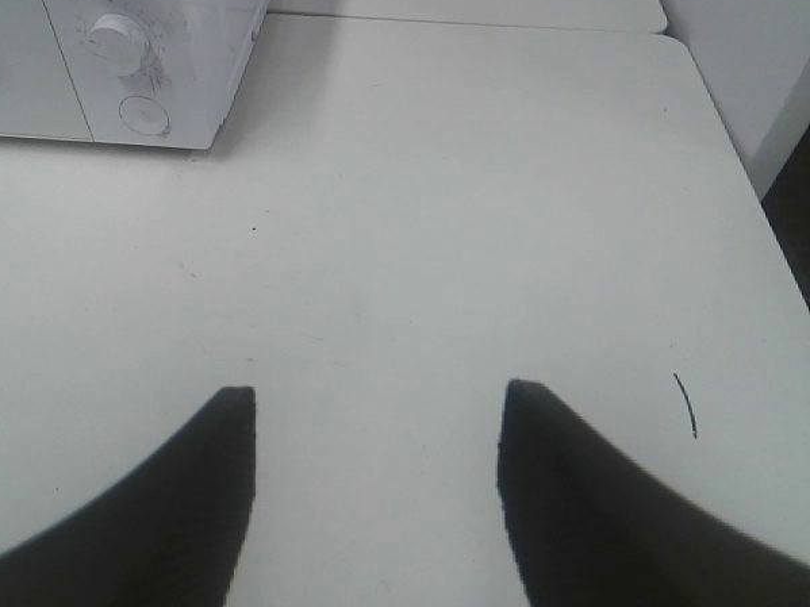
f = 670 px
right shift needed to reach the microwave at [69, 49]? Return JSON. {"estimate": false}
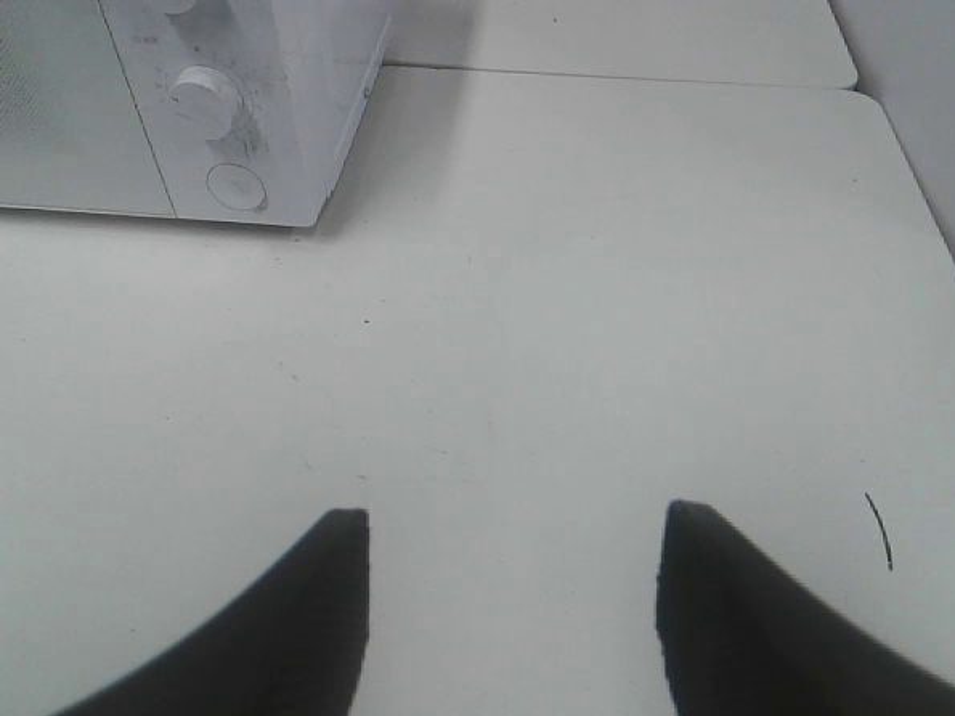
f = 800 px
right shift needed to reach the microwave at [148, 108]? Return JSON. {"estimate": false}
